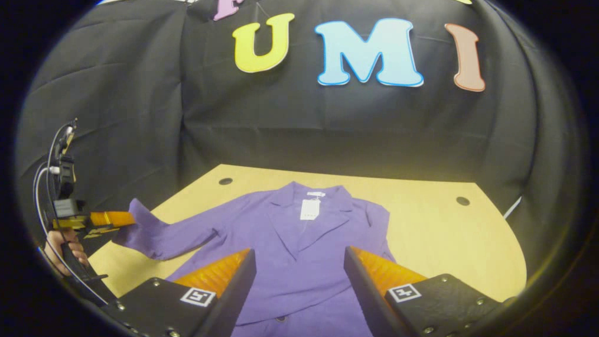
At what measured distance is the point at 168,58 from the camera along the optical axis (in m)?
0.719

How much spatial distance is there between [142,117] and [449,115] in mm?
1405

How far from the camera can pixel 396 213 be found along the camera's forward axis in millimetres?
448

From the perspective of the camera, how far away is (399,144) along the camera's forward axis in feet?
1.889

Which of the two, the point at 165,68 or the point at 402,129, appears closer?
the point at 402,129

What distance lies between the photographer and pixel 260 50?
640mm

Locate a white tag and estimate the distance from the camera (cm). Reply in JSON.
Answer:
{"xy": [309, 208], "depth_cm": 49.7}

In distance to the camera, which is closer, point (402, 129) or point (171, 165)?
point (402, 129)

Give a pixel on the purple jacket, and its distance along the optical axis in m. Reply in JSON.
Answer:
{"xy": [297, 255], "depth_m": 0.340}

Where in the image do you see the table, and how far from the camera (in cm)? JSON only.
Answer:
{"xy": [451, 238], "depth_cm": 32.0}

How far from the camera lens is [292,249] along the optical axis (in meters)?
0.356

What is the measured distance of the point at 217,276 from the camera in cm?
9.4

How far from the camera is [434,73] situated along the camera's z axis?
0.416 meters

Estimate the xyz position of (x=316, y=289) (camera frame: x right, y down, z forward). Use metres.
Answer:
(0.028, 0.225, 0.252)

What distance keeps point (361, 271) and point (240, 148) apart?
0.823m

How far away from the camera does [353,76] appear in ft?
1.790

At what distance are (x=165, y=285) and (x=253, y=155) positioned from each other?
795 millimetres

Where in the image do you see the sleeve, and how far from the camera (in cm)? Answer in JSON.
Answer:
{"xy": [169, 235], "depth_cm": 36.6}

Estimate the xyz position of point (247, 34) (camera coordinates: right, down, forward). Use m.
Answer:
(-0.229, -0.672, 0.617)

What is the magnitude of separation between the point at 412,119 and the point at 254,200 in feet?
1.879

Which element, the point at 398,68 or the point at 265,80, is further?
the point at 265,80
